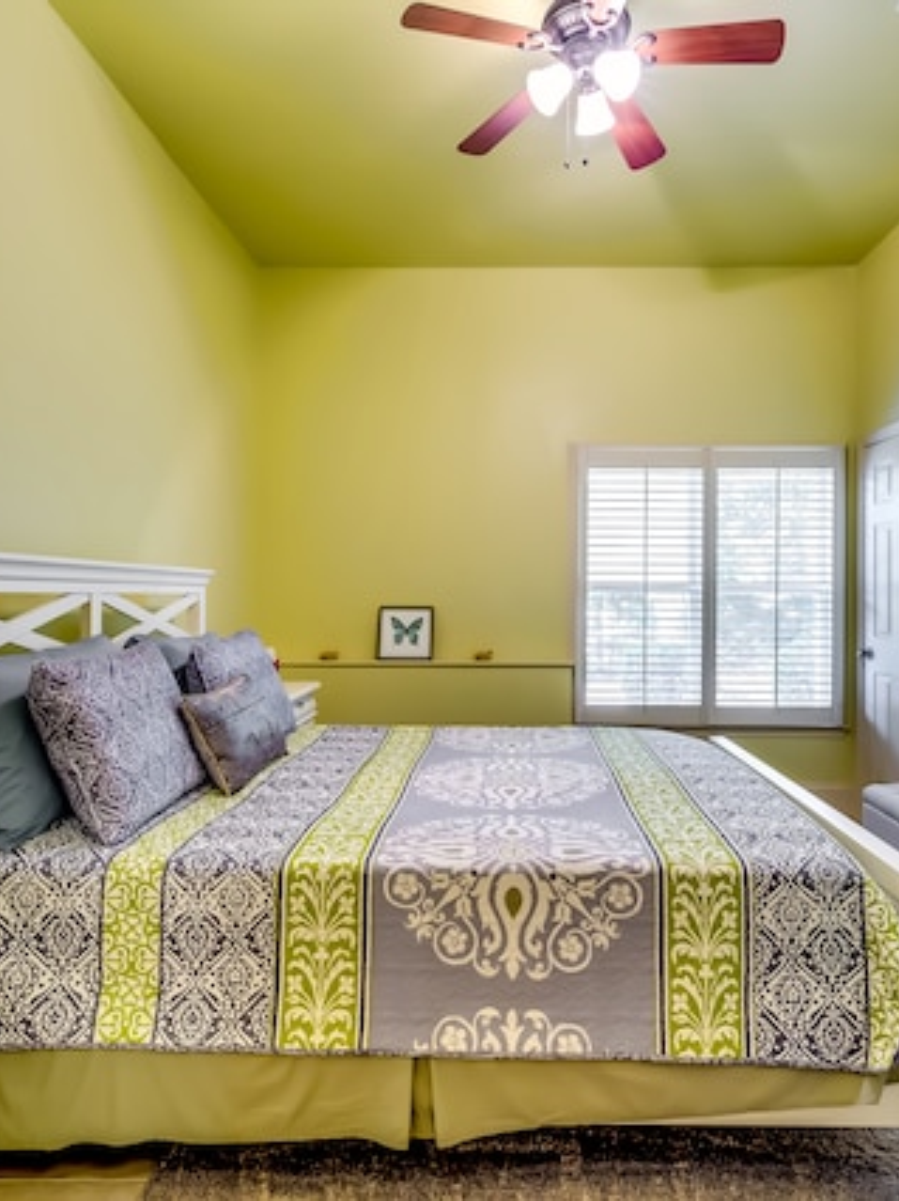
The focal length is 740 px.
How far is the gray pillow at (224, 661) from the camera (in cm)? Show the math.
Endpoints: (183, 684), (276, 659)
True size: about 30.0 cm
Size in pixels = sqrt((276 - 183)^2 + (684 - 659)^2) = 96 px
Distance from the camera = focal length * true size / size in pixels = 740 * 30.0 / 96 = 231.2 cm
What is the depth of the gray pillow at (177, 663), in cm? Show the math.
Endpoints: (127, 639), (213, 641)
True size: about 25.4 cm
Size in pixels = sqrt((213 - 127)^2 + (641 - 639)^2) = 86 px
Distance from the camera = focal length * true size / size in pixels = 740 * 25.4 / 86 = 218.6 cm
